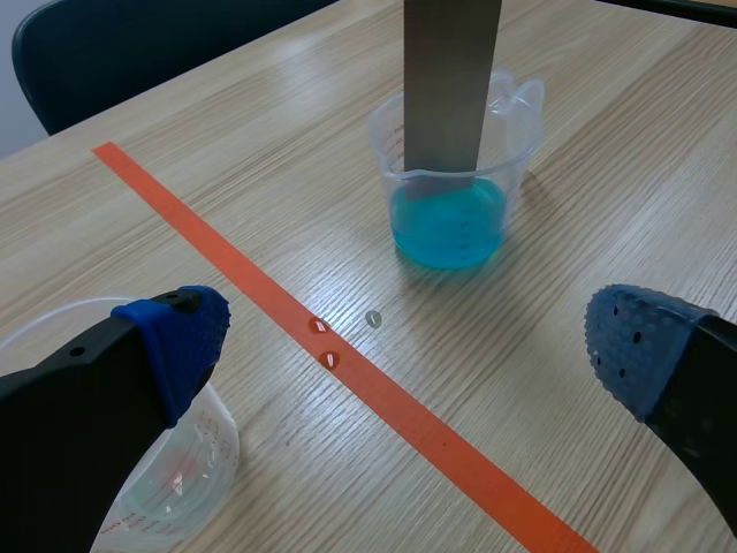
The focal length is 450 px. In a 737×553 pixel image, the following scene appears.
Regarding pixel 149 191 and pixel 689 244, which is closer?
pixel 689 244

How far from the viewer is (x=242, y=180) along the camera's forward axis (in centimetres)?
37.5

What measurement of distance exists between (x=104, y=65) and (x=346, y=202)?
1.196 ft

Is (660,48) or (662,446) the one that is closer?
(662,446)

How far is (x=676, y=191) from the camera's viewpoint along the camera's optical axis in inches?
12.53

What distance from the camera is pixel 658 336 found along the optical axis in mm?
87

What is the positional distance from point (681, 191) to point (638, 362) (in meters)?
0.290

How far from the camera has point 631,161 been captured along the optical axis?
342mm

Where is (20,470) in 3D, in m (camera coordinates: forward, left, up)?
(0.061, 0.048, -0.025)

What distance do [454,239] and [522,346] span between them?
0.072m

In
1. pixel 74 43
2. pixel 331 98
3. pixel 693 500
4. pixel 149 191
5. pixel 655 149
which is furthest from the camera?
pixel 74 43

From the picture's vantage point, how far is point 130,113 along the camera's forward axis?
466mm

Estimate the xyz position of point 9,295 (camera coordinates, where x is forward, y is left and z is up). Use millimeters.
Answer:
(317, 257, -7)

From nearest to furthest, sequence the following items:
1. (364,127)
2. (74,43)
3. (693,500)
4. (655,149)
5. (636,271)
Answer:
1. (693,500)
2. (636,271)
3. (655,149)
4. (364,127)
5. (74,43)

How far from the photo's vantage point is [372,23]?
546mm

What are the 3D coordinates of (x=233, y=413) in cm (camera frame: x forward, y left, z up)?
(24.5, 7.6, -6.9)

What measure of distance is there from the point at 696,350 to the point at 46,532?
0.108m

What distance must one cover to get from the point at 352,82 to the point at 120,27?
0.278 meters

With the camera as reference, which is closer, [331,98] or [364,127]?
[364,127]

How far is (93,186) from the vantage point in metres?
0.391

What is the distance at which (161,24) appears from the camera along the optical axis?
1.718 feet

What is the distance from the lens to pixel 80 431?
71mm

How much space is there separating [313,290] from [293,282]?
16 mm
